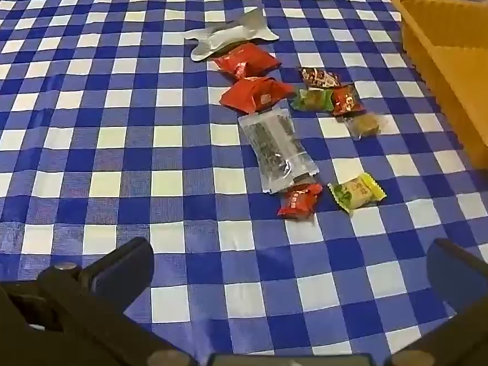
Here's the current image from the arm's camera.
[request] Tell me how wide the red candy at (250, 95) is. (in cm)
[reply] About 3.5 centimetres across.
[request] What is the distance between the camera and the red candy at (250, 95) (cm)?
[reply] The depth is 40.4 centimetres.
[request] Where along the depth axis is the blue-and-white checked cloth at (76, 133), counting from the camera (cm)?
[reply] It's roughly 36.7 centimetres from the lens.
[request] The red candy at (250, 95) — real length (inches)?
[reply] It measures roughly 2.7 inches.
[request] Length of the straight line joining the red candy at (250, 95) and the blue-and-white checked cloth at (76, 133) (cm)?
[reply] The distance is about 17.6 centimetres.
